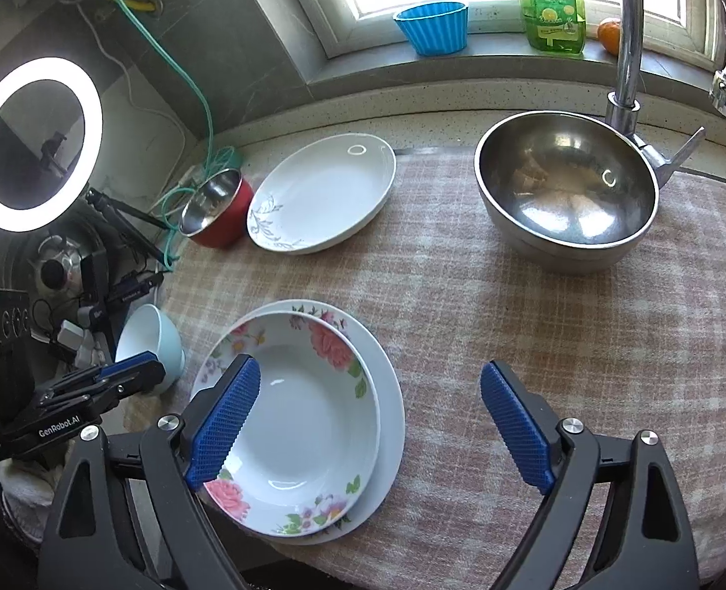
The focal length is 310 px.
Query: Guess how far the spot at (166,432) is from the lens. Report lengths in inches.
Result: roughly 2.6 in
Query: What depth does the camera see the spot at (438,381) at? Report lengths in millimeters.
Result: roughly 217 mm
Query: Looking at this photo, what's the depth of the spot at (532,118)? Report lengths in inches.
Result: roughly 7.9 in
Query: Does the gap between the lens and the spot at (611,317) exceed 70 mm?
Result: yes
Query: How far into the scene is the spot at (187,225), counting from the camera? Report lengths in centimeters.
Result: roughly 36.1 cm
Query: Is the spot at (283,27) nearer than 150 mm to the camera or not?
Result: no
